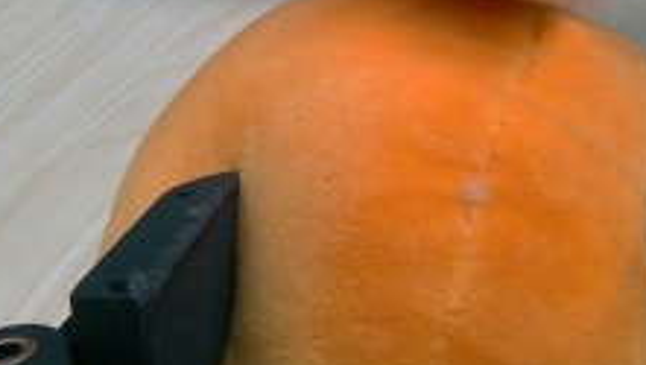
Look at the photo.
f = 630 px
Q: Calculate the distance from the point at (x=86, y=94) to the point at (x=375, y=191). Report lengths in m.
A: 0.190 m
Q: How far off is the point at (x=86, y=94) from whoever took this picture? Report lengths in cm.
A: 24.2 cm
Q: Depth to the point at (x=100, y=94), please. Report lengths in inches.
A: 9.5 in
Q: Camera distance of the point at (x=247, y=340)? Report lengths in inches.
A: 3.3 in
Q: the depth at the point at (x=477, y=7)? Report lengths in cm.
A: 9.3 cm
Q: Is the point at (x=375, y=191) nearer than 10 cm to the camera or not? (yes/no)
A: Yes
